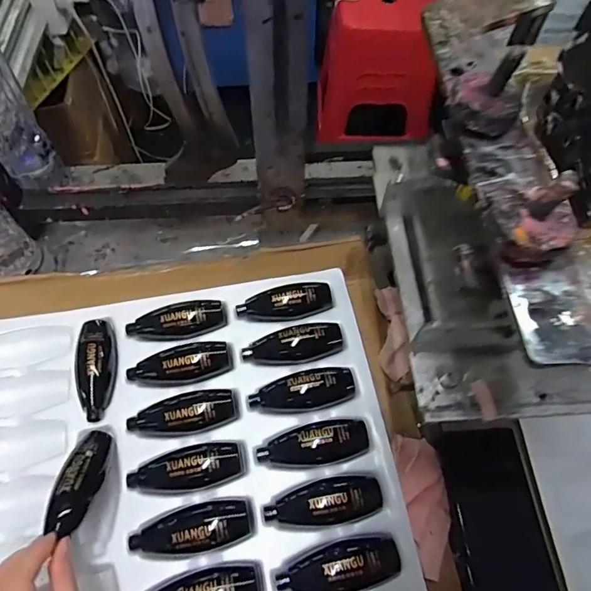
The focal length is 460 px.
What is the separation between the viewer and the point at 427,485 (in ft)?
1.379

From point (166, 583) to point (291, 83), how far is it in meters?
0.437

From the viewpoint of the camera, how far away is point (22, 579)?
310 mm

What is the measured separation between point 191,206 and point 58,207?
153 millimetres

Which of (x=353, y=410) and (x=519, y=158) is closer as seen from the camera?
(x=519, y=158)

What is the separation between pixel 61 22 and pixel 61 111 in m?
0.228

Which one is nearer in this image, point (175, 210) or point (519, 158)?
point (519, 158)

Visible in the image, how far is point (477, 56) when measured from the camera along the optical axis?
0.800 ft

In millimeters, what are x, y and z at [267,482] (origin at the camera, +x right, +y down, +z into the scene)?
(-25, 168, 411)

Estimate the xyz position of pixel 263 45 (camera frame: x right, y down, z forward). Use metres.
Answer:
(-0.025, -0.199, 0.365)

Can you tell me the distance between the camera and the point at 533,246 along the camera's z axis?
166 millimetres

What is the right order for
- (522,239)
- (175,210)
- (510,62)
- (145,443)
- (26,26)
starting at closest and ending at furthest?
(522,239) → (510,62) → (145,443) → (175,210) → (26,26)

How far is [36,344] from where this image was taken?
479 millimetres

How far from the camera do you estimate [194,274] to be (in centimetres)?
55.2

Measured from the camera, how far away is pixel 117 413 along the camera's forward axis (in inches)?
17.42

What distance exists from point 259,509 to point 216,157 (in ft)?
1.324

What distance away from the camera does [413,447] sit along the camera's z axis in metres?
0.429

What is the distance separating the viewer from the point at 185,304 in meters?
0.498

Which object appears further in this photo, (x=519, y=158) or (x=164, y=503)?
(x=164, y=503)

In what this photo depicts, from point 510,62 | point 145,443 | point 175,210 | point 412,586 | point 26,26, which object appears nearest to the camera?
point 510,62

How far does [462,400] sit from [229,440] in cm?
24.4

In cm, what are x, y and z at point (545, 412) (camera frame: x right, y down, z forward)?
(14.5, 6.8, 26.5)

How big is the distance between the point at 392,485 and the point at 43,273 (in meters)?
0.459
